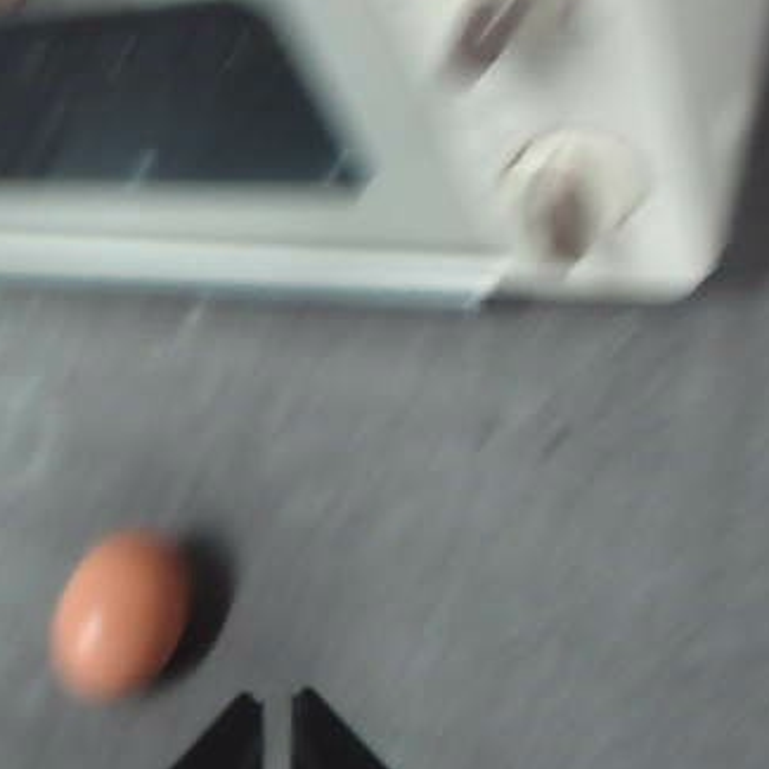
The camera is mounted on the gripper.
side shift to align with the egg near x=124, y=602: Left by 5.0cm.
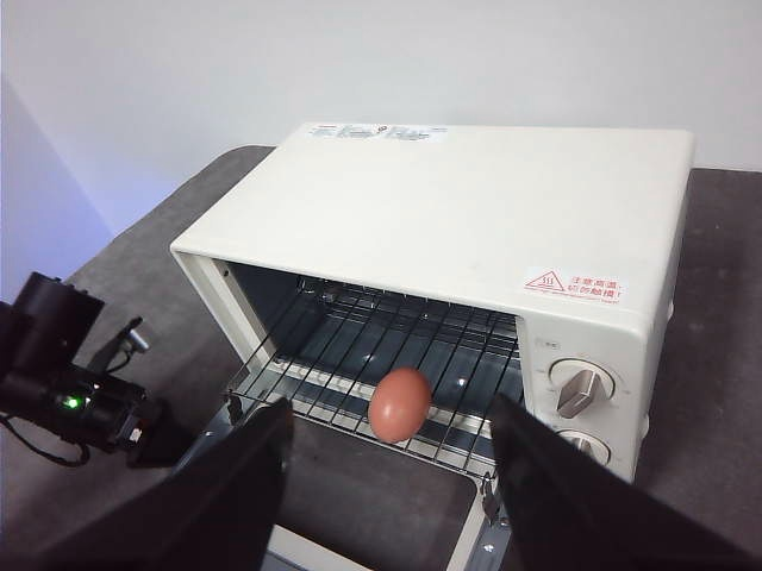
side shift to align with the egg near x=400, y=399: Right by 0.8cm.
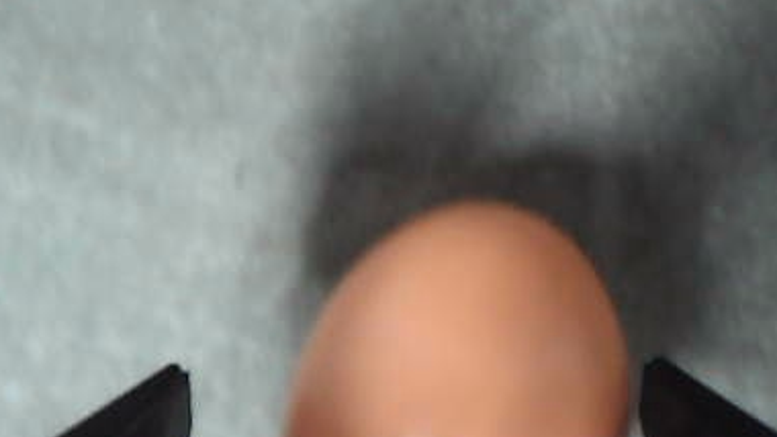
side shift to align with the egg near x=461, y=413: Right by 0.4cm.
